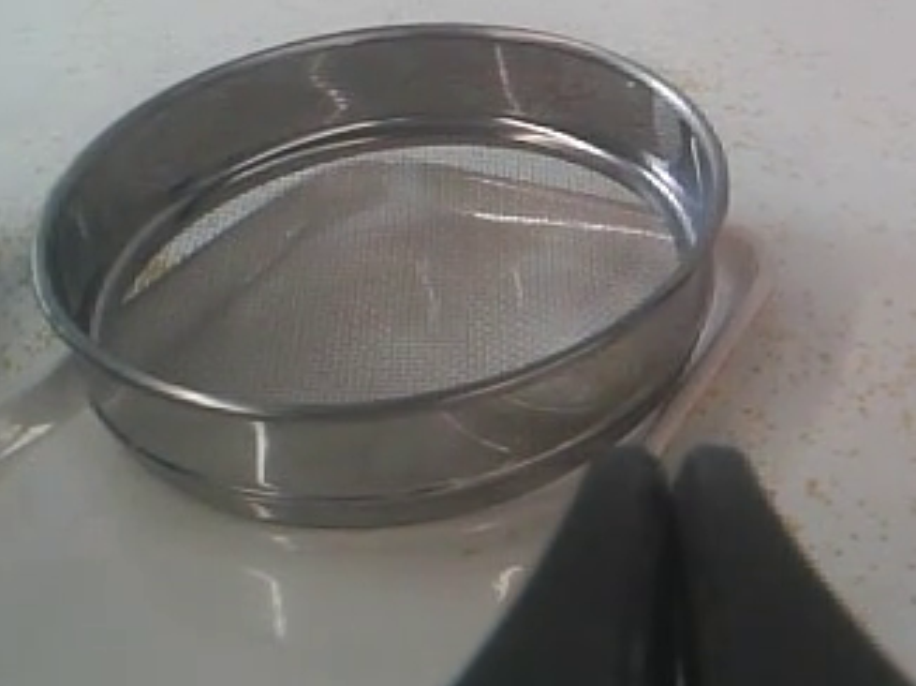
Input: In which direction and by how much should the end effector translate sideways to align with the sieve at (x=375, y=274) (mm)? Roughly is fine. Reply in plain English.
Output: The lateral offset of the sieve at (x=375, y=274) from the gripper fingertips is 90 mm to the left.
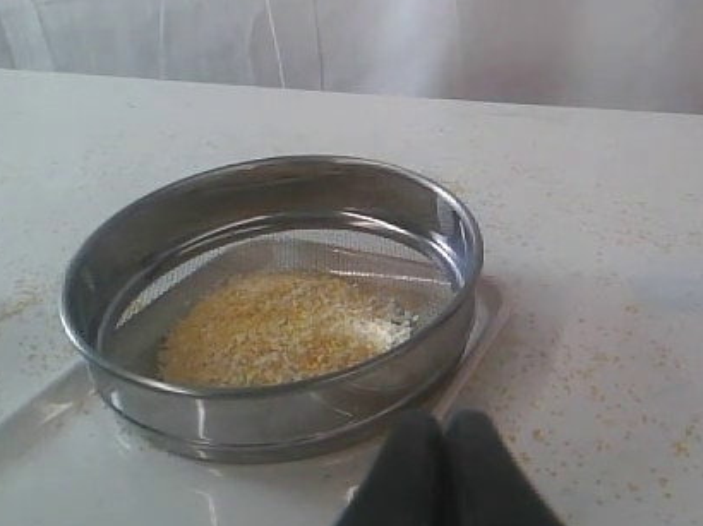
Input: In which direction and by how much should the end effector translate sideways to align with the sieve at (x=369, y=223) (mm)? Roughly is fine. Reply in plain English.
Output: The lateral offset of the sieve at (x=369, y=223) from the gripper fingertips is 31 mm to the left.
